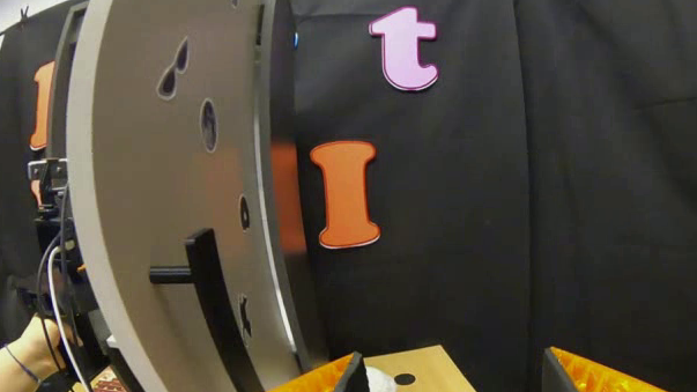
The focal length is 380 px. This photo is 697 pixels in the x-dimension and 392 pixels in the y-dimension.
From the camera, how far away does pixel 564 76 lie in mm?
841

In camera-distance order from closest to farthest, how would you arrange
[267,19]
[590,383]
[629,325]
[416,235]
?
[590,383] < [267,19] < [629,325] < [416,235]

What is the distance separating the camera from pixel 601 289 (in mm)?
748

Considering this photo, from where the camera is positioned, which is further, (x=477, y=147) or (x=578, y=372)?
(x=477, y=147)

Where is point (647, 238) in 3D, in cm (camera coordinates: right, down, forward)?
(63.9, 11.4, 60.6)

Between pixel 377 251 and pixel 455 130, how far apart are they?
0.43 meters

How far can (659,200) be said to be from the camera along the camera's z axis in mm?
572

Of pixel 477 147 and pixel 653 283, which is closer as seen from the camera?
pixel 653 283

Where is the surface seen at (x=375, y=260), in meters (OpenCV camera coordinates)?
(0.066, 0.195, 0.971)

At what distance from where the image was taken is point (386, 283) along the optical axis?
980 mm

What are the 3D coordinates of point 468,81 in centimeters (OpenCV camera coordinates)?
(33.0, -37.5, 97.1)

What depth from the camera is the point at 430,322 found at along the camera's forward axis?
100.2cm

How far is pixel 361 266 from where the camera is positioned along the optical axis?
0.97 meters

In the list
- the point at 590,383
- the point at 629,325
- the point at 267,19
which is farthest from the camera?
the point at 629,325

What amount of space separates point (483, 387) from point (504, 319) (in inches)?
11.88

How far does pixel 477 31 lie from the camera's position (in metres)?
0.97

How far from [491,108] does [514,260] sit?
1.734 feet

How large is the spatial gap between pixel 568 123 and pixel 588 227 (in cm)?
33.0

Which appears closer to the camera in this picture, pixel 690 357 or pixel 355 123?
pixel 690 357

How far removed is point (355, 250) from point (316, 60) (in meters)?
0.57

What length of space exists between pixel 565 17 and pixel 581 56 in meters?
0.16

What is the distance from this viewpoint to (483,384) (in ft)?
3.40

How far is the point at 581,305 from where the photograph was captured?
32.22 inches
